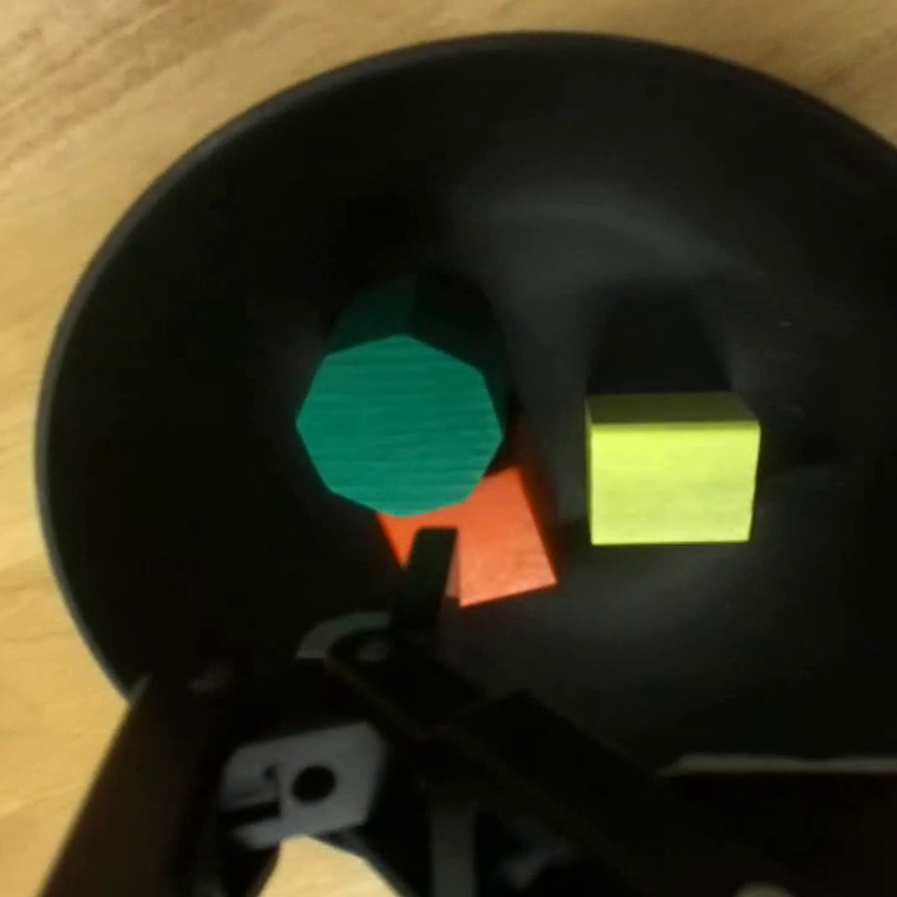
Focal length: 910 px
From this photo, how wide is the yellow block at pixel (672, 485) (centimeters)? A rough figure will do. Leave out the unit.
3
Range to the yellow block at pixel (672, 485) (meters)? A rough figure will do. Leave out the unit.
0.19
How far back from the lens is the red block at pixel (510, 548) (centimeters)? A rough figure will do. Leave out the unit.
20
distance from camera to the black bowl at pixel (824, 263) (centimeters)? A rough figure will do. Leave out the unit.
18
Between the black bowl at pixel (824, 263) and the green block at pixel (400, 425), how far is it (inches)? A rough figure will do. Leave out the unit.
3
